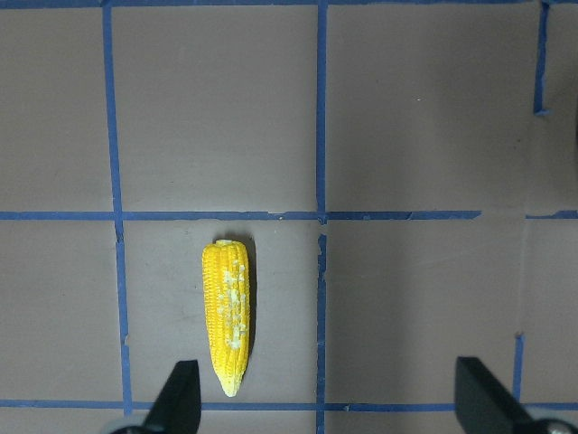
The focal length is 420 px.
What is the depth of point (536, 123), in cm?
47.2
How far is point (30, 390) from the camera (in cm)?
52.3
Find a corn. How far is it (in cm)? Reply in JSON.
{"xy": [226, 262], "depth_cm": 45.1}
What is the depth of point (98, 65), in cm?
47.1
